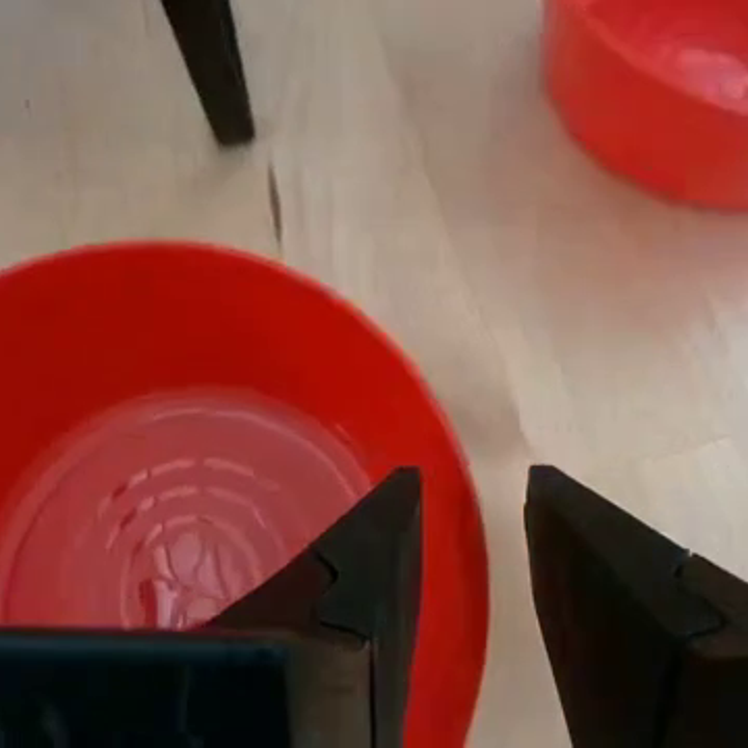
With respect to the gripper tips, the lateral displacement of the red mini bowl at (117, 499) is 2.6 in left.
Counting only the direction the gripper points, the red mini bowl at (117, 499) is ahead of the jaw tips by 0.9 in.
